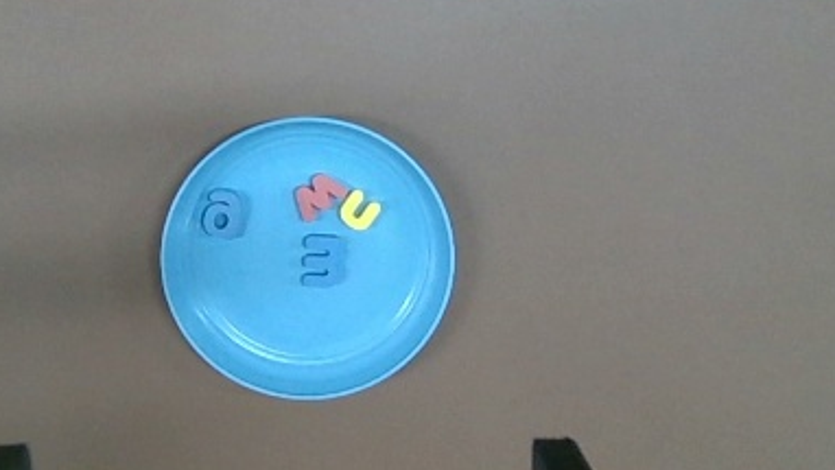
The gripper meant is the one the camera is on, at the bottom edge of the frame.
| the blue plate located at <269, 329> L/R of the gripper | Left |
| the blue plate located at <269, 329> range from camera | 23in |
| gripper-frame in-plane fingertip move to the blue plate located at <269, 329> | 1in left and 5in down |
